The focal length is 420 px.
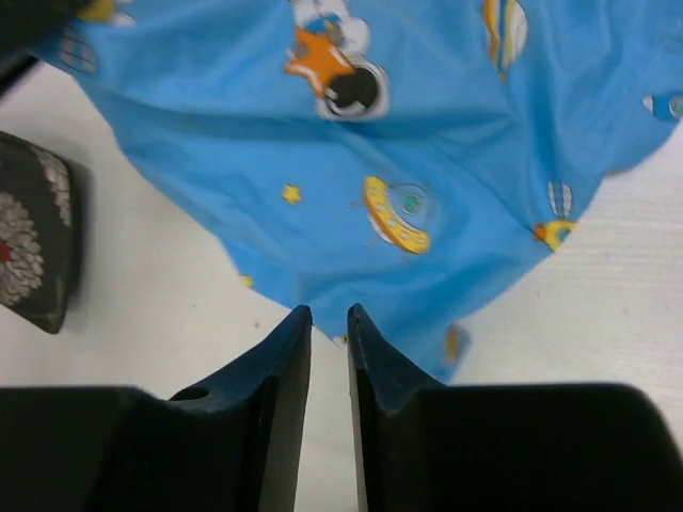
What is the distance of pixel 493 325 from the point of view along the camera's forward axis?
0.292 m

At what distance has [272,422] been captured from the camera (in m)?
0.070

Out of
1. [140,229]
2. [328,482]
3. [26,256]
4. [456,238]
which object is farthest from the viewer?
[26,256]

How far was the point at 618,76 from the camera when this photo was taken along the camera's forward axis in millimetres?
241

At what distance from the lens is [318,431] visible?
365mm

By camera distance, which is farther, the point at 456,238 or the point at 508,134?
the point at 456,238

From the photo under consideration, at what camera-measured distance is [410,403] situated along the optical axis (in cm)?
3.4

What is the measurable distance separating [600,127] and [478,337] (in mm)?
154

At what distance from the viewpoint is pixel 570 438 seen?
1.22 inches

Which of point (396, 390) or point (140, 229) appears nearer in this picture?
point (396, 390)

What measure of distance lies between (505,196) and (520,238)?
28 millimetres

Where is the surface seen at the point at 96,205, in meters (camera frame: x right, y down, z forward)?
(-0.251, -0.055, 0.425)

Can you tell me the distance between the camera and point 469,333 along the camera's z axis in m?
0.300

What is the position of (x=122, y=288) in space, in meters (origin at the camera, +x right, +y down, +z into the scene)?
(-0.227, 0.030, 0.430)

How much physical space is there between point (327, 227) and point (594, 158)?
17.4 cm

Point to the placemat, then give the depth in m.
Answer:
(374, 139), 0.275 m

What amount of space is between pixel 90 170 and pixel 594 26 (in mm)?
442

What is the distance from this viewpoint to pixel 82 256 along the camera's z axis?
44.6cm
